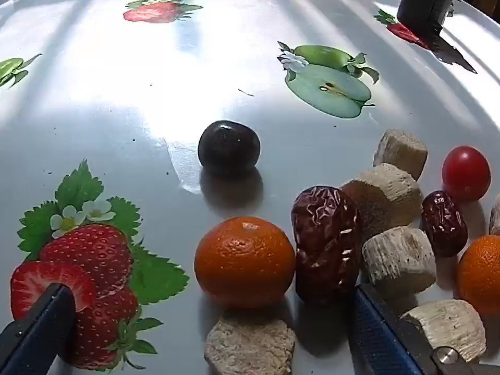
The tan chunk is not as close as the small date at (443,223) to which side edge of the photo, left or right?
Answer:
right
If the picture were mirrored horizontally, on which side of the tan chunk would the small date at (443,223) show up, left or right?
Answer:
left
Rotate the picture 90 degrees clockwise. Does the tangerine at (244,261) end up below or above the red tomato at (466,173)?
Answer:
above
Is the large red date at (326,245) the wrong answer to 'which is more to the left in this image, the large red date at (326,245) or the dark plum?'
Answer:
yes
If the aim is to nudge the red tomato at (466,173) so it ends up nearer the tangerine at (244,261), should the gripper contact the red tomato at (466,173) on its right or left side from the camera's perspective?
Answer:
right
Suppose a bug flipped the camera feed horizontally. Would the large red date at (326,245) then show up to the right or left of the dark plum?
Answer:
left
